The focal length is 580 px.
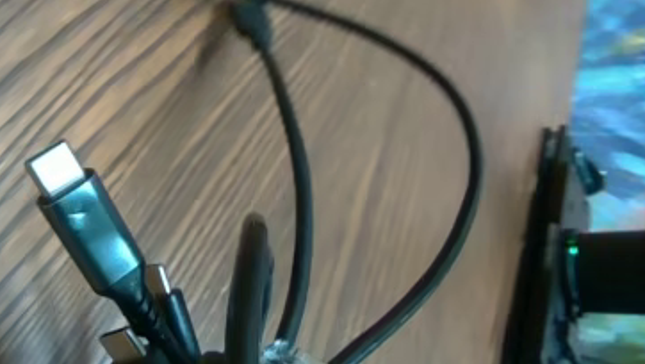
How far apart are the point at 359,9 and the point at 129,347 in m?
0.256

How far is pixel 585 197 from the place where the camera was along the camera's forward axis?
55.3 centimetres

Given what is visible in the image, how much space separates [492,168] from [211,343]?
12.27 inches

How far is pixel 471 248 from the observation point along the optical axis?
410mm

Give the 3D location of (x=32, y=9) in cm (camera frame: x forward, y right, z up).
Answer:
(16.6, -8.8, 5.2)

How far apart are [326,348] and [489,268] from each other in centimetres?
20.2

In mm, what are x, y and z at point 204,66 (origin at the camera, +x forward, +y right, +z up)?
(223, -47, 45)

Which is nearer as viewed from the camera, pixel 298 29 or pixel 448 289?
pixel 298 29

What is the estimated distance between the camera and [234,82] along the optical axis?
0.773 feet

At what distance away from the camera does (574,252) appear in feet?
1.503

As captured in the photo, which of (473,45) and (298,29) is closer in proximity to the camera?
(298,29)

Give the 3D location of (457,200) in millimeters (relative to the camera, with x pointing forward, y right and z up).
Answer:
(400, 88, -12)

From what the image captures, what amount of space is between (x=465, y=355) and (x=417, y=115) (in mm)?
157

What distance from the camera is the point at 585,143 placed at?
44.21 inches

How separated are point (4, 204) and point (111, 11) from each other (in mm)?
76

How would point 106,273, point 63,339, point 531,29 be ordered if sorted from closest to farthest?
point 106,273
point 63,339
point 531,29

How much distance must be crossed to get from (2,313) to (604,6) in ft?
3.162

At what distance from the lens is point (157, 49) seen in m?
0.204

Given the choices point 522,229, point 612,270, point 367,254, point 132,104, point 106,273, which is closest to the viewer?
point 106,273

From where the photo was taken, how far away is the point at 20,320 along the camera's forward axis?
153mm

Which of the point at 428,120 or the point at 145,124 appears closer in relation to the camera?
the point at 145,124

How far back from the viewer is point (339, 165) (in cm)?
29.2

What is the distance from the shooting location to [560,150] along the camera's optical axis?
1.829 feet
